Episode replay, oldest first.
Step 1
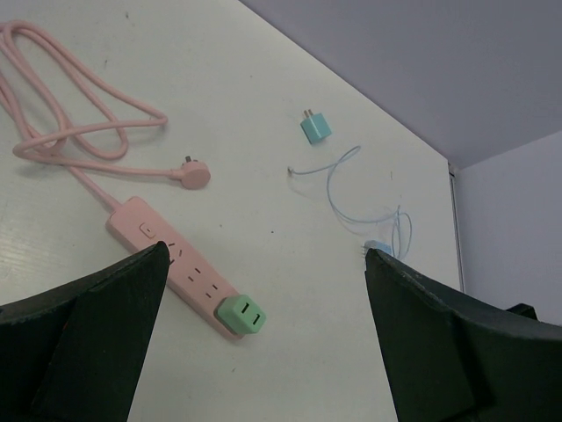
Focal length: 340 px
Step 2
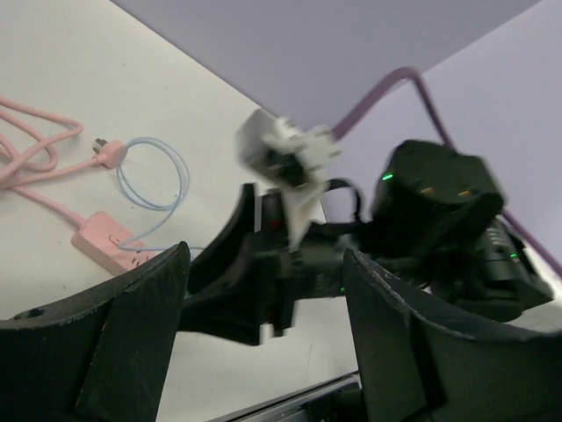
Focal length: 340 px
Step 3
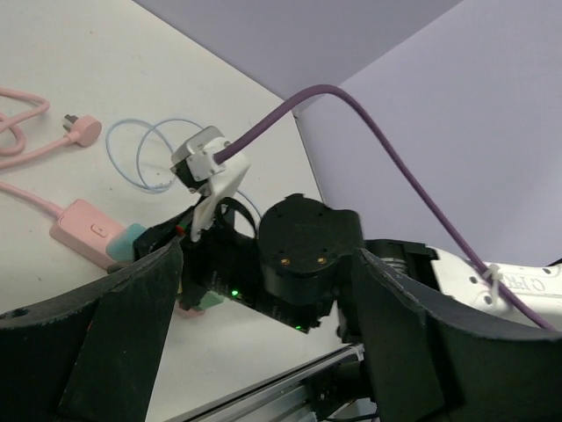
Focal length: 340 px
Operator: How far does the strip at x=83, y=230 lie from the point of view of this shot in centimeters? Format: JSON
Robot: {"result_cm": 36.2}
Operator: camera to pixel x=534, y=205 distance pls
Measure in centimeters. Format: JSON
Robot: {"result_cm": 72.5}
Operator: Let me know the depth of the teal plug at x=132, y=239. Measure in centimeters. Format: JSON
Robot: {"result_cm": 35.9}
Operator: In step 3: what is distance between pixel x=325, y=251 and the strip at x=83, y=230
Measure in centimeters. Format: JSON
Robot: {"result_cm": 27.8}
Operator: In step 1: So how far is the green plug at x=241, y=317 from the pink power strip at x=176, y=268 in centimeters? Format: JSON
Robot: {"result_cm": 9.0}
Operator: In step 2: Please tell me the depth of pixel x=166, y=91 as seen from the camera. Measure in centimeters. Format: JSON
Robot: {"result_cm": 63.7}
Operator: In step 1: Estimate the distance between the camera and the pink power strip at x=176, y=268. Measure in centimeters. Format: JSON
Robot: {"result_cm": 37.8}
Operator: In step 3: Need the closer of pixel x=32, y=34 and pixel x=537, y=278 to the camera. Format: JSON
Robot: {"result": "pixel x=537, y=278"}
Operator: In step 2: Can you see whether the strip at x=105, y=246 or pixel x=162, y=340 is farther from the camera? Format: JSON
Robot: {"result": "strip at x=105, y=246"}
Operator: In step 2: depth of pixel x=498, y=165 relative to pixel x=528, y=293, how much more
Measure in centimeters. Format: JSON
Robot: {"result_cm": 58.0}
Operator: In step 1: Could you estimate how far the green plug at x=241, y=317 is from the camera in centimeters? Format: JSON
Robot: {"result_cm": 35.9}
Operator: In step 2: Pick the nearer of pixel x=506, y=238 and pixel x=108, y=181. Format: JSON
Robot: {"result": "pixel x=506, y=238"}
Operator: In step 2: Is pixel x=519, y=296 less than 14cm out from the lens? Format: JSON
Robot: {"result": false}
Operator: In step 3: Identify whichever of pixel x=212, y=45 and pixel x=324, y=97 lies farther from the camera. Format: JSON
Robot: {"result": "pixel x=324, y=97"}
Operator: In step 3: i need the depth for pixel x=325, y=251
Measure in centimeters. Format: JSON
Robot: {"result_cm": 21.5}
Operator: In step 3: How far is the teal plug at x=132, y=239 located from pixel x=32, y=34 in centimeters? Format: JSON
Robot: {"result_cm": 31.5}
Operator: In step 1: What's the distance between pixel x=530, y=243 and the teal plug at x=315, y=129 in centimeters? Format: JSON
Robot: {"result_cm": 56.4}
